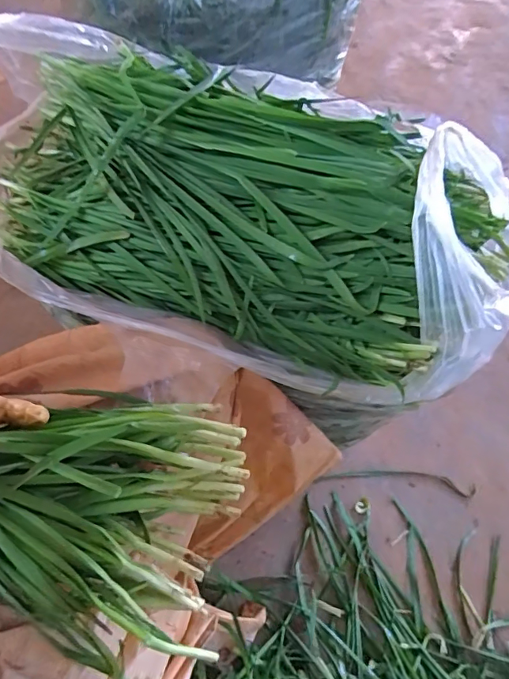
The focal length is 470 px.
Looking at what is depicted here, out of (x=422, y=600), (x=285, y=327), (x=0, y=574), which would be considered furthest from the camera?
(x=422, y=600)

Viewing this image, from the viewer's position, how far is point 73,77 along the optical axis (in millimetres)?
482

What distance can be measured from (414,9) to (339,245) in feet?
6.788

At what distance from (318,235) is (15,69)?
41.0 centimetres

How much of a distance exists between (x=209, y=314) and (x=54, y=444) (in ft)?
0.744

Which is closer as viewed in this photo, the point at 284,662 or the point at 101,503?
the point at 101,503

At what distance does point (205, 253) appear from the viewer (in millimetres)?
468

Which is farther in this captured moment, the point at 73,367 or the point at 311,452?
the point at 311,452

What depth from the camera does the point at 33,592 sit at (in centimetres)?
28.4

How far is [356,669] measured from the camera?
25.98 inches

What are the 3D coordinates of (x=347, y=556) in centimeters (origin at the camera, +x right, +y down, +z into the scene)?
(14.9, 35.1, 75.6)

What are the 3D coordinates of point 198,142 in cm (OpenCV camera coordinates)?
(-5.6, -19.5, 47.7)

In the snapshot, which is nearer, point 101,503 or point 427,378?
point 101,503

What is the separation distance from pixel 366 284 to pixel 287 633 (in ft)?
1.742

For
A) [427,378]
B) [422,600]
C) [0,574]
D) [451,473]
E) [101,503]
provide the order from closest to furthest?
[0,574], [101,503], [427,378], [422,600], [451,473]

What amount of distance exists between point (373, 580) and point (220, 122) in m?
0.690

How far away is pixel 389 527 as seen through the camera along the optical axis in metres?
0.795

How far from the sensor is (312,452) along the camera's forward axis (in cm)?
56.8

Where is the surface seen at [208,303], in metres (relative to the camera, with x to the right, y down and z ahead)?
(-0.048, -0.036, 0.486)

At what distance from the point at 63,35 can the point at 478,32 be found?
1945 mm

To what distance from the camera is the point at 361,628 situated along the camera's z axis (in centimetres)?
69.7

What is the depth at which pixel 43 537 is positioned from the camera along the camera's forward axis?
11.67 inches

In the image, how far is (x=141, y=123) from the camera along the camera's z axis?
47.6 centimetres
